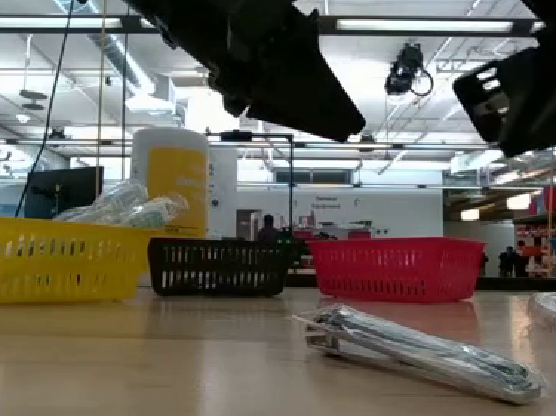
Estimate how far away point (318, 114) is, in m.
0.30
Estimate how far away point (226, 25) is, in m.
0.24
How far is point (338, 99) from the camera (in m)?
0.31
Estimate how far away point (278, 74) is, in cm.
29.4
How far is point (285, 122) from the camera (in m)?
0.35
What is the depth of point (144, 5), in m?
0.31
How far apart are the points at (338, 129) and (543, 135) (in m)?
0.14
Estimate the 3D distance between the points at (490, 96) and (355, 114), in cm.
11.2
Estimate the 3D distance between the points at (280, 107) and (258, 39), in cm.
11.8
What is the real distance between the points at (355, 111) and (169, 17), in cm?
13.1
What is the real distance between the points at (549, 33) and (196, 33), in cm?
22.0
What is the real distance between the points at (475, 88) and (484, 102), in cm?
1.8
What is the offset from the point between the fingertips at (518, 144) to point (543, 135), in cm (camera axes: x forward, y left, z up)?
-1.1, -0.7, 0.3
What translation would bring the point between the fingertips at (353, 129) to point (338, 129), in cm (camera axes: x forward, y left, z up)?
1.6, 0.8, 0.3
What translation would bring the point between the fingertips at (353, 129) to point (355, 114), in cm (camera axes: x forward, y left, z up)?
-2.3, 0.3, 0.6
